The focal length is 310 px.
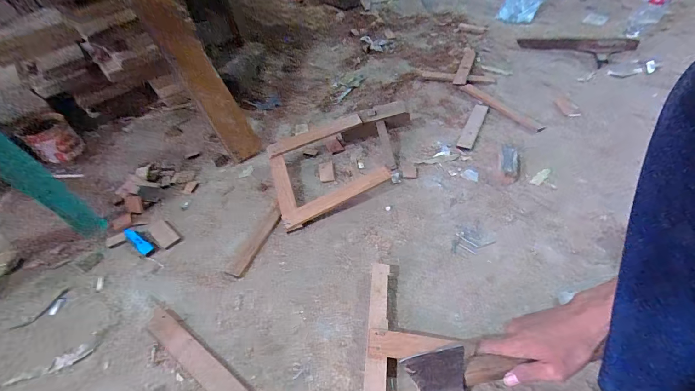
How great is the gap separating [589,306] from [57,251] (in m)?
0.917

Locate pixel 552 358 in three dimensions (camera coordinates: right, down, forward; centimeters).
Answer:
(24.4, 19.4, 37.3)

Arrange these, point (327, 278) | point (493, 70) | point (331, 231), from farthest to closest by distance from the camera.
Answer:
1. point (493, 70)
2. point (331, 231)
3. point (327, 278)

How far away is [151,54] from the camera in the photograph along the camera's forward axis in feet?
2.935

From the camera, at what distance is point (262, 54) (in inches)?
44.84

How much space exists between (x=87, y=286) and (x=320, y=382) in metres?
0.475

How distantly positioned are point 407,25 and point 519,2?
0.469 metres

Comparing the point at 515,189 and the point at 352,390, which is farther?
the point at 515,189

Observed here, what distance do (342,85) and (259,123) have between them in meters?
0.329

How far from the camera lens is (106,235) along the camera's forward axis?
0.659 metres

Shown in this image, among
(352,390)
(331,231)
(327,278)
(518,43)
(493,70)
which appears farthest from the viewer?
(518,43)

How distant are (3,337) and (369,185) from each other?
27.28 inches

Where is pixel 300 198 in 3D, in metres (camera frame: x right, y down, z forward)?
(-0.107, 0.007, 0.720)

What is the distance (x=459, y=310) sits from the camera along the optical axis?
52.4 centimetres

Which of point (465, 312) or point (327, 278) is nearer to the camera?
point (465, 312)

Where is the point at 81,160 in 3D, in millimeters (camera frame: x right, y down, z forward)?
(-723, -95, 852)

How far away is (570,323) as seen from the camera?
37.7 centimetres

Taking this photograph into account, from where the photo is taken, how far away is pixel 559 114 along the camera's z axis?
0.860 m

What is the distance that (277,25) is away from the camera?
4.449 ft

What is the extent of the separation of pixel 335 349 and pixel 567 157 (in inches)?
27.10

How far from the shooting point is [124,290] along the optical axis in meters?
0.579

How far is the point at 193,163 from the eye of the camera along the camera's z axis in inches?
32.28
